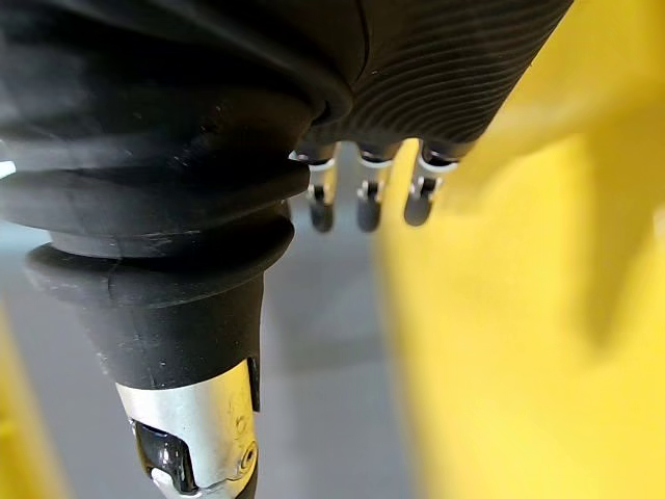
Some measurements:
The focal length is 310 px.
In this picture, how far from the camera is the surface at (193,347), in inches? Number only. 2.6
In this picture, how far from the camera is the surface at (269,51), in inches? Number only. 1.6
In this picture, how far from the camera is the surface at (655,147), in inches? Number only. 3.7
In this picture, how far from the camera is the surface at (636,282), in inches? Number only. 3.0
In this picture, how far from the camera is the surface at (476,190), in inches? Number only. 5.5
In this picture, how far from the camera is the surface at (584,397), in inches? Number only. 3.8
